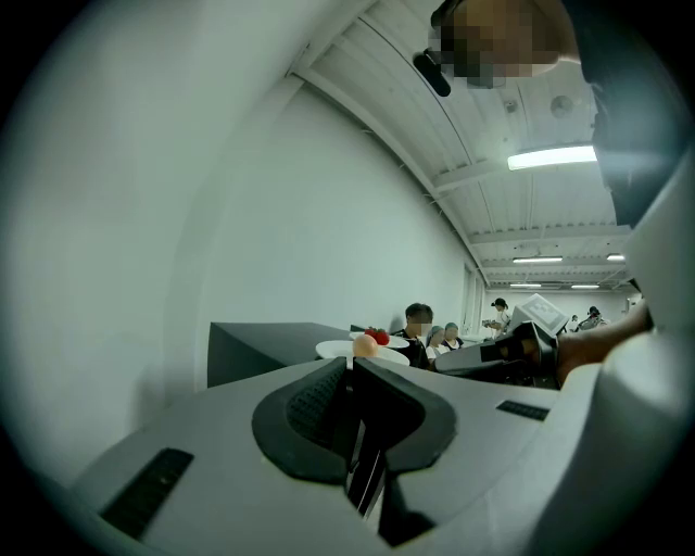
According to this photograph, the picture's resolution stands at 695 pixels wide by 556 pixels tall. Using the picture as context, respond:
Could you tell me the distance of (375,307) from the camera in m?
1.28

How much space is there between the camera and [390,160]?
1465mm

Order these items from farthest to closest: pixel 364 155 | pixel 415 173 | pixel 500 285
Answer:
pixel 500 285
pixel 415 173
pixel 364 155

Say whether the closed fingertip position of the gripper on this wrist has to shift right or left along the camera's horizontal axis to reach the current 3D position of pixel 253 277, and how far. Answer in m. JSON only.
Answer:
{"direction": "left", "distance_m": 0.459}

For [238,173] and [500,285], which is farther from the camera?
[500,285]

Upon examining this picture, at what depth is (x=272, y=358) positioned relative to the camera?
7.88 inches

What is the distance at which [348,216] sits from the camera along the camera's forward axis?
1107 mm

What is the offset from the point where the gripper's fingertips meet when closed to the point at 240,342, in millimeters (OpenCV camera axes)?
(-185, 55, 125)

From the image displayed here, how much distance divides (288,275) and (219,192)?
0.53 m

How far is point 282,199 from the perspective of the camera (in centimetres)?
81.5

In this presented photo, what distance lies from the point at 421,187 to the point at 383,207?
100.9 centimetres

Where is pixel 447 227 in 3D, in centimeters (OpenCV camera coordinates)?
(169.5, -85.0, 245.2)

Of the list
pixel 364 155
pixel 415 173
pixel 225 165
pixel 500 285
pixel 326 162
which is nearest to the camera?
pixel 225 165

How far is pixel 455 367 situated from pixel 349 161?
1.40 metres

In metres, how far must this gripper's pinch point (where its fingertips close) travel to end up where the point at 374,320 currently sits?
1.21

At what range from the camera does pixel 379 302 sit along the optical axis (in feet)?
4.29

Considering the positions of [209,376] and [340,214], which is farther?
[340,214]

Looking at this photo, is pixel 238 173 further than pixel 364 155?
No

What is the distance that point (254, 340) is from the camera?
0.26m

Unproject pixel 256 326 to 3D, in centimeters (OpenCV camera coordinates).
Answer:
(-22.3, 12.0, 36.6)

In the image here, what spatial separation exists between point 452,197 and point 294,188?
7.459 ft

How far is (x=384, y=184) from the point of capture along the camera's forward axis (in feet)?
4.54

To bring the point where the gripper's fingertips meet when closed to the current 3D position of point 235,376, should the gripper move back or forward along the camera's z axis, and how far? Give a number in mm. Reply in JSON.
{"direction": "forward", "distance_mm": 119}

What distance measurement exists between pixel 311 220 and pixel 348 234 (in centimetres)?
28.5

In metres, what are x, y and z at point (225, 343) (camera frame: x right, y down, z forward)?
(-0.229, 0.124, 0.255)

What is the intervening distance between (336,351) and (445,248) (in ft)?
8.67

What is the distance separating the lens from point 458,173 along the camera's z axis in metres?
1.53
